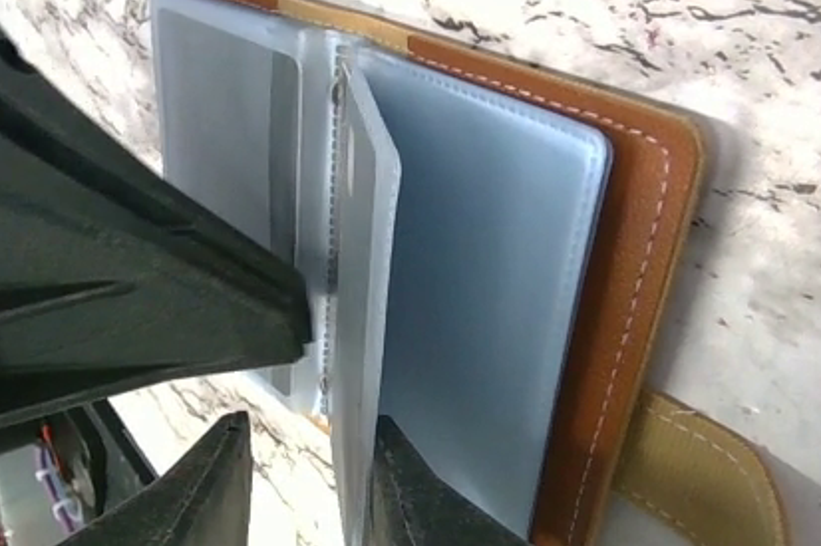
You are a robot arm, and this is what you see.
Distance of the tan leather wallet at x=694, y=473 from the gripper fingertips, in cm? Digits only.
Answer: 6.8
